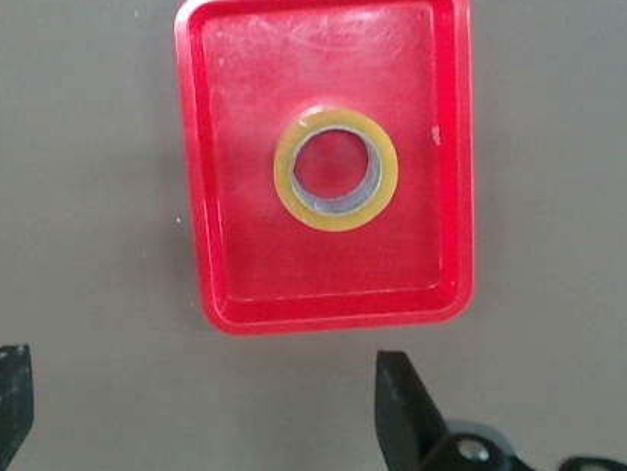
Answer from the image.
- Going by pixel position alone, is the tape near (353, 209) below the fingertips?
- no
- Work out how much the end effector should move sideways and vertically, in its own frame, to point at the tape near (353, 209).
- right: 11.1cm, down: 3.7cm
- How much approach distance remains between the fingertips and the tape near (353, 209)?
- 36.7cm
